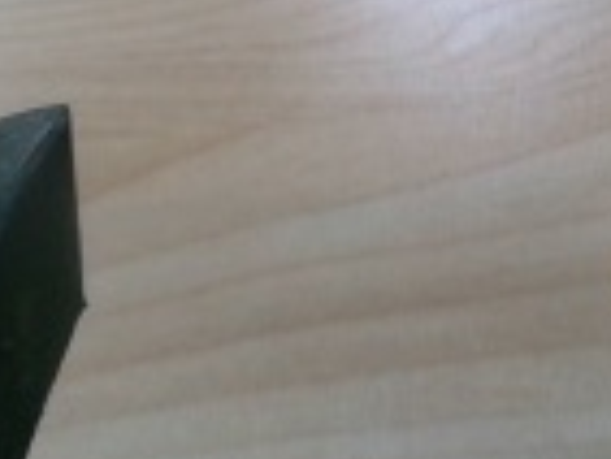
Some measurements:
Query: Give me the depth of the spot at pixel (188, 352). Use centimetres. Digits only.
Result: 14.8
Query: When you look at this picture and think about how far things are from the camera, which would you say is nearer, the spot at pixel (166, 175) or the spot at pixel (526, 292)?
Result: spot at pixel (526, 292)
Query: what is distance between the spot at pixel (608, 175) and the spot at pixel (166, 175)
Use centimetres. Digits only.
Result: 7.7
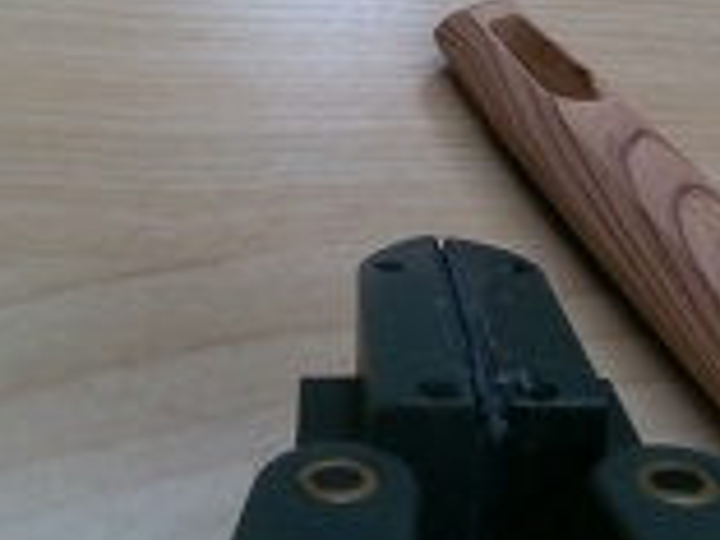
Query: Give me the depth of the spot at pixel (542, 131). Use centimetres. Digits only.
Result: 15.6
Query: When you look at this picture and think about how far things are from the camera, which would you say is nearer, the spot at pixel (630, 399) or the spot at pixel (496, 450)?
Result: spot at pixel (496, 450)
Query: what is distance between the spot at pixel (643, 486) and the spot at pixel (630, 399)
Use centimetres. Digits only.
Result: 7.3
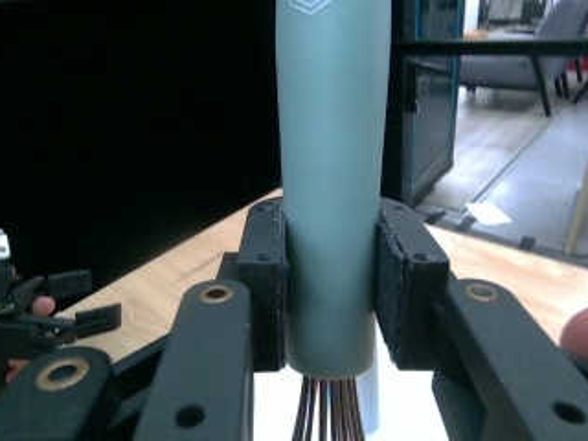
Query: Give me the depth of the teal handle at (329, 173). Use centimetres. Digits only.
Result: 8.3
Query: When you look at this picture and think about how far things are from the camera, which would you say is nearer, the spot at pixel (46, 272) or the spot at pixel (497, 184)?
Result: spot at pixel (46, 272)
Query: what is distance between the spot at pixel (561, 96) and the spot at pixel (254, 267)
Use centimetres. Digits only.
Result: 394.9
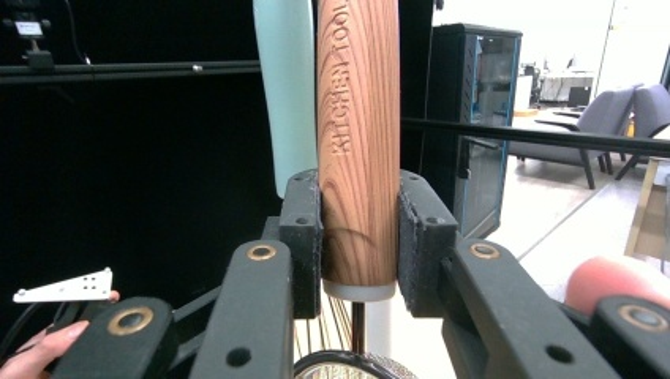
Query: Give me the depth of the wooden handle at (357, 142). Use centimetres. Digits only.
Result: 9.1
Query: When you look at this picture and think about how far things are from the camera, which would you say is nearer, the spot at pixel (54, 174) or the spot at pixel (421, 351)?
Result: spot at pixel (421, 351)
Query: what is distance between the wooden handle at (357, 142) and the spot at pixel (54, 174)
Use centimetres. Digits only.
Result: 115.3
